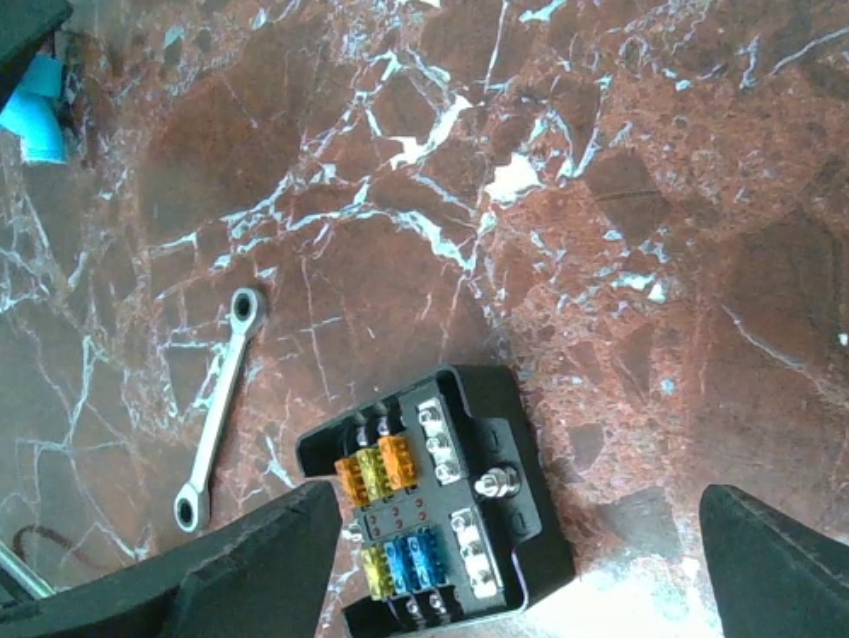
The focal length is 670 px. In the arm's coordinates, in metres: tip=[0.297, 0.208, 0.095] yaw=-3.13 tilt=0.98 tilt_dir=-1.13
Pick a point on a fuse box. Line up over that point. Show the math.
Fuse box: at (437, 504)
Going straight down, the gripper lands at: (642, 465)
Offset right in the picture ≈ -0.066 m
Offset up in the picture ≈ -0.014 m
Picture right, in the arm's axes = (cos(yaw), sin(yaw)) = (cos(-3.13), sin(-3.13)) = (-1.000, -0.012)
Picture up, in the arm's axes = (-sin(yaw), cos(yaw)) = (0.012, -1.000)
Move = offset right × picture right + offset up × picture up = -0.066 × (-1.000, -0.012) + (-0.014) × (0.012, -1.000) = (0.066, 0.015) m
Goal = tip + move = (0.297, 0.208) + (0.066, 0.015) = (0.363, 0.223) m
Distance to move = √(0.066² + 0.015²) = 0.068 m
Lined up before moving (within 0.02 m)? 0.068 ≥ 0.02, so no
